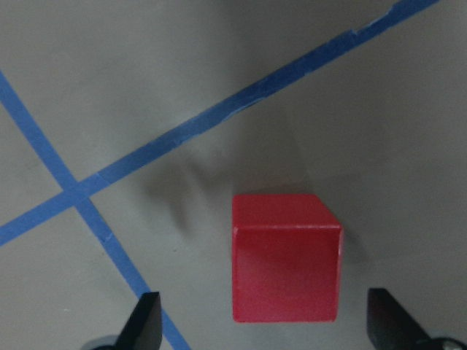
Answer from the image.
Q1. Tell the distance of the fingers tips to the small matte red cube. Give it in inches.
A1. 1.4 inches

